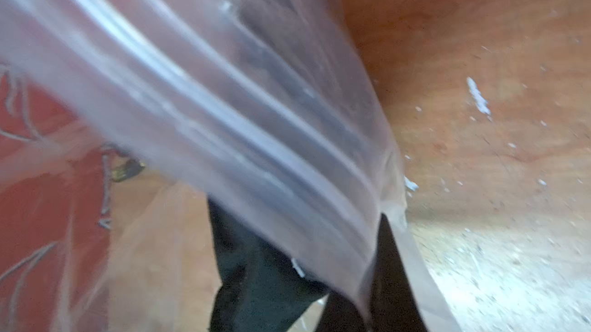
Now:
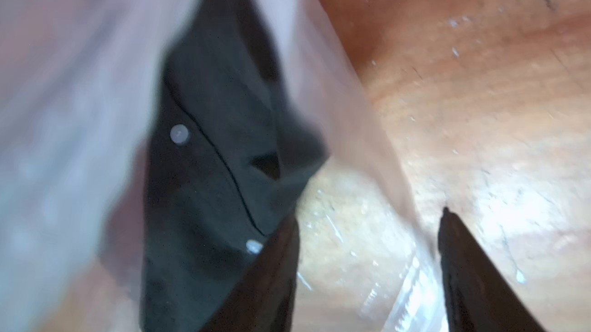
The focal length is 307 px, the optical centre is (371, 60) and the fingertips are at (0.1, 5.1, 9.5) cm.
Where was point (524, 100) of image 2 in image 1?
out of view
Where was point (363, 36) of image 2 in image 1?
[535, 98]
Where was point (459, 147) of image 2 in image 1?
out of view
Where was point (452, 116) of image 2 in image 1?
out of view
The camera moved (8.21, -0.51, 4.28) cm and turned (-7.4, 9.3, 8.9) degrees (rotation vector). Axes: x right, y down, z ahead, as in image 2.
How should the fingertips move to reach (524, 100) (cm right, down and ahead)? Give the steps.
Same point in image 1: out of view, so can't triangulate
Depth by eye ≈ 15.2 cm
Right of the camera ≈ 7.6 cm
Down from the camera ≈ 1.8 cm
Offset = (right, down, depth) - fingertips = (7.6, 1.8, 15.2) - (0.1, 5.1, 9.5) = (7.5, -3.3, 5.7) cm
Between the fingers? no
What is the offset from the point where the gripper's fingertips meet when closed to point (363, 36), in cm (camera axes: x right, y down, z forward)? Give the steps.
Same point in image 1: (535, 98)
Lens distortion: small
With the camera's turn undone = (535, 98) rotated by (7.4, -9.3, -8.9) degrees = (476, 37)
Parallax in x = 476 - 363 = 113 px
Pixels from centre = 476 - 371 = 105 px
Depth = (focal length · move right - pixels from centre · move ahead) / parallax = (307 · 8.21 - 105 · 4.28) / 113 = (2520.47 - 449.4) / 113 = 2071.07 / 113 = 18.3 cm
Right of the camera = (x - centre x) · depth / focal length = (363 - 371) · 18.3 / 307 = -0.5 cm
Down from the camera = (y - centre y) · depth / focal length = (36 - 60) · 18.3 / 307 = -1.4 cm
Offset = (right, down, depth) - fingertips = (-0.5, -1.4, 18.3) - (0.1, 5.1, 9.5) = (-0.6, -6.5, 8.8) cm
Between the fingers? no
